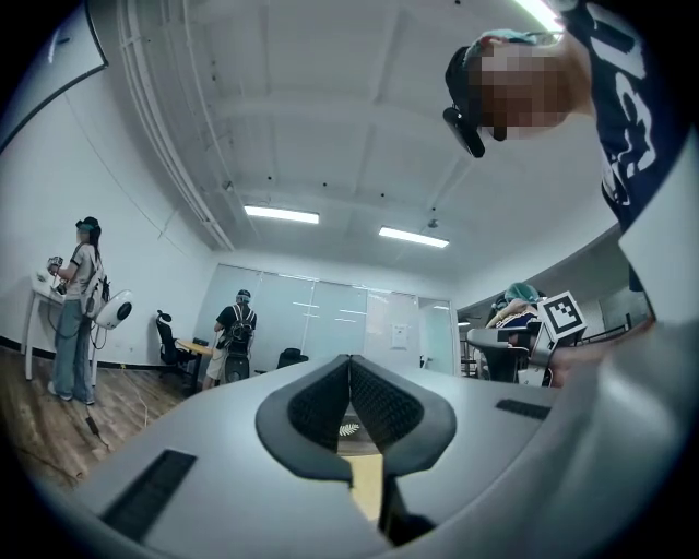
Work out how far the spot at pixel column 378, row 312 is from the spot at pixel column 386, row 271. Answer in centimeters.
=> Just about 100.6 centimeters.
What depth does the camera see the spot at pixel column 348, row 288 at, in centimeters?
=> The depth is 338.7 centimeters.
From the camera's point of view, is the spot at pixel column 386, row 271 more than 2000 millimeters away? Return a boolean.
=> True
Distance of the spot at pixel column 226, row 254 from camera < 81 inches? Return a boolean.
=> False
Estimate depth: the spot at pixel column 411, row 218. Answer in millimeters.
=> I'd say 3211 millimeters.
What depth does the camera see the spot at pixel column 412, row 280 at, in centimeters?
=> The camera is 371.6 centimeters from the spot at pixel column 412, row 280.
